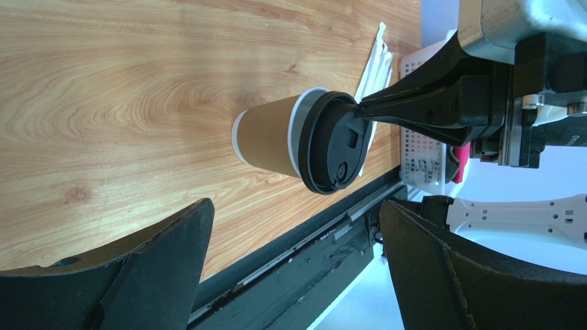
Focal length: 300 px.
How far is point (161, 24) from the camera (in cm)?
24.4
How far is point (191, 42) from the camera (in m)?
0.27
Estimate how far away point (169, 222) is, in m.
0.11
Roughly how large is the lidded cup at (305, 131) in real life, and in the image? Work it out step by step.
Physical span ≈ 12.2 cm
Endpoints: (249, 108), (364, 157)
Span in pixels = sqrt((364 - 249)^2 + (157 - 108)^2) = 125 px
